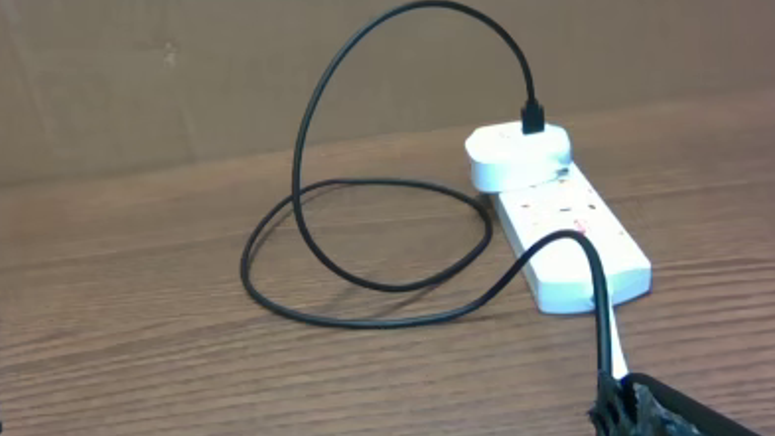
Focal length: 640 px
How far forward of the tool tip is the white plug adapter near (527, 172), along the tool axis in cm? 32.7 centimetres ahead.
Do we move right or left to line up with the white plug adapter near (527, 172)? Easy: right.
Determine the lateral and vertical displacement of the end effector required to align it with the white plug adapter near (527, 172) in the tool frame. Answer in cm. Move the gripper 15.4 centimetres right and 11.3 centimetres down.
